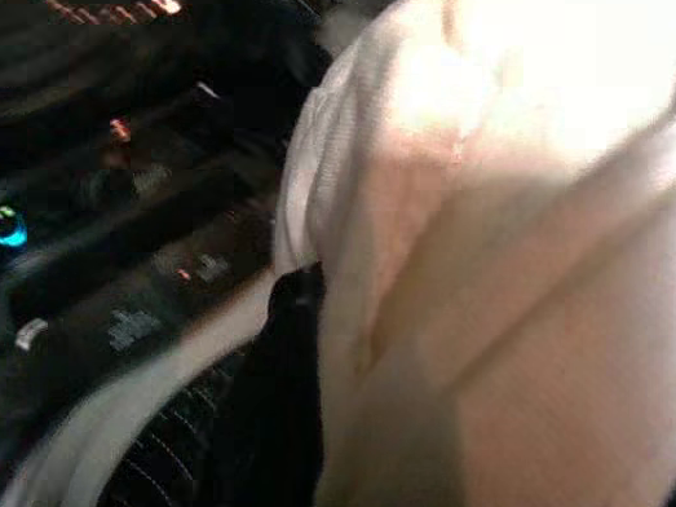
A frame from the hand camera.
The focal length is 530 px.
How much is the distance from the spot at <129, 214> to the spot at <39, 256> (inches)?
approximately 2.9 in
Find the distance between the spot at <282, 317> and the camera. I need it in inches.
approximately 2.7 in
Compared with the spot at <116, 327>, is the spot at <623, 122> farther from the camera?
no
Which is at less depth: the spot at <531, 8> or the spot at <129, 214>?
the spot at <531, 8>
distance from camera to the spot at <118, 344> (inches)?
approximately 17.1 in
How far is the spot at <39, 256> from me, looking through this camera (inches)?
approximately 15.5 in
